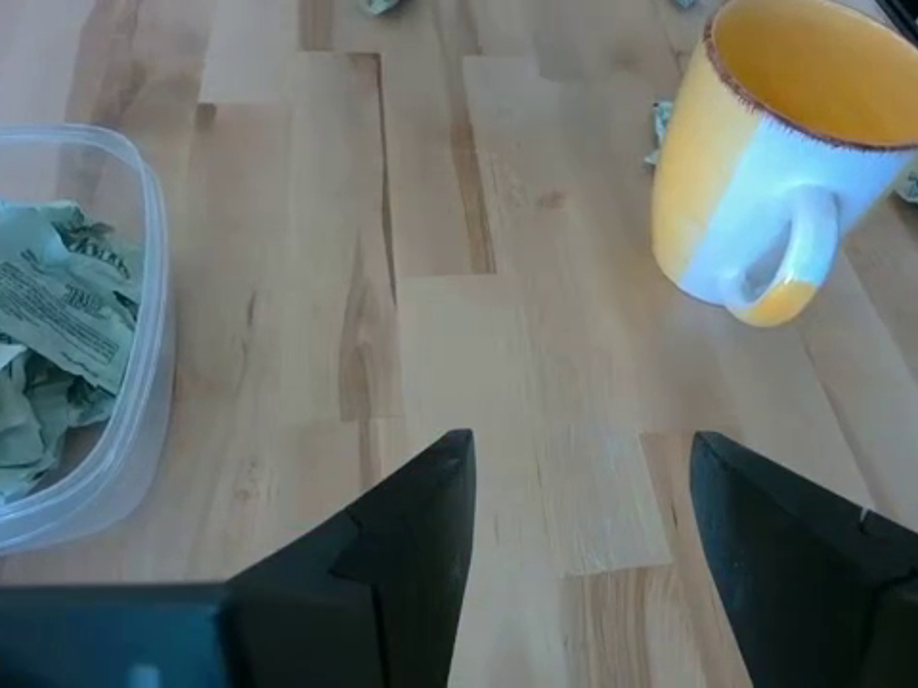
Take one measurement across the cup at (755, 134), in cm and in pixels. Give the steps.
Actual size ≈ 7.7 cm
Opposite edges: (682, 78), (861, 216)
Apparent size = √((861 − 682)² + (216 − 78)²) = 226 px
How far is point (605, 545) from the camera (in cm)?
21.4
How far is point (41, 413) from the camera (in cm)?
18.2
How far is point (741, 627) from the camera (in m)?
0.087
